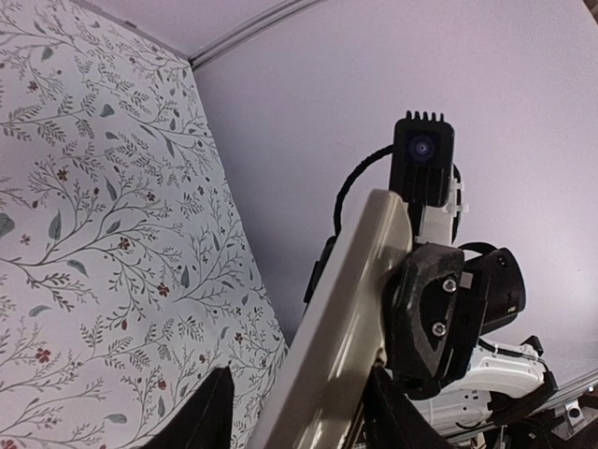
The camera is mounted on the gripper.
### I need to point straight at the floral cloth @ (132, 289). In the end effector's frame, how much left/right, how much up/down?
0.184 m to the left, 0.117 m down

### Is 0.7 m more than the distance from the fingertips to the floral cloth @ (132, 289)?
Yes

